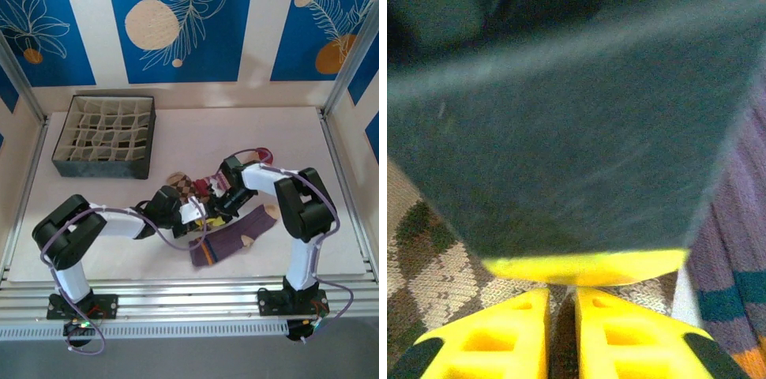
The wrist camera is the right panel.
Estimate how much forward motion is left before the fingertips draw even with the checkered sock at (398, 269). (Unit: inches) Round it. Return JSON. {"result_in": 1}
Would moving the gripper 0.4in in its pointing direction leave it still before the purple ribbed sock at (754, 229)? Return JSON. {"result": true}
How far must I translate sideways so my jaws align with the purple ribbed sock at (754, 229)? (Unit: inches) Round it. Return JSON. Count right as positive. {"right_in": 3}
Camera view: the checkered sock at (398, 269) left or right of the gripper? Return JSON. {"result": "left"}
